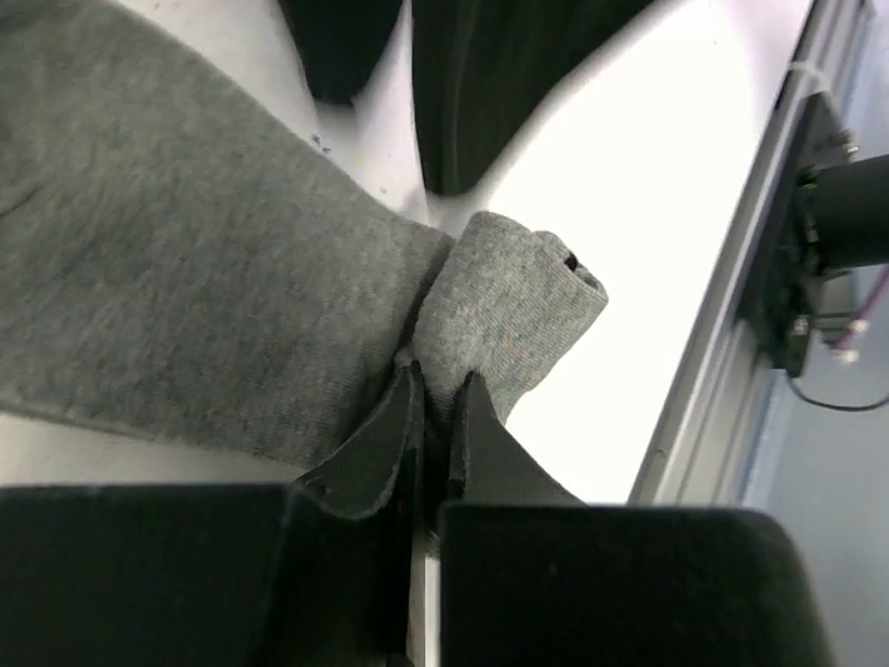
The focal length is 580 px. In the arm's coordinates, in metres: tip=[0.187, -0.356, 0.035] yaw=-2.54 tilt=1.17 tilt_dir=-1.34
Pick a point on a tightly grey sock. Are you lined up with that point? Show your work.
Tightly grey sock: at (209, 289)
Going straight down, the gripper lands at: (394, 385)
Gap right in the image ≈ -0.054 m
Gap up in the image ≈ 0.021 m
Image right, in the arm's axes = (cos(yaw), sin(yaw)) = (cos(-2.54), sin(-2.54)) = (-0.824, -0.566)
Image up, in the arm's axes = (-sin(yaw), cos(yaw)) = (0.566, -0.824)
Move = gap right × image right + gap up × image up = -0.054 × (-0.824, -0.566) + 0.021 × (0.566, -0.824) = (0.056, 0.013) m
Goal = tip + move = (0.187, -0.356) + (0.056, 0.013) = (0.243, -0.343) m
Distance to move = √(0.056² + 0.013²) = 0.057 m
Lined up (within 0.02 m)? 0.057 ≥ 0.02, so no
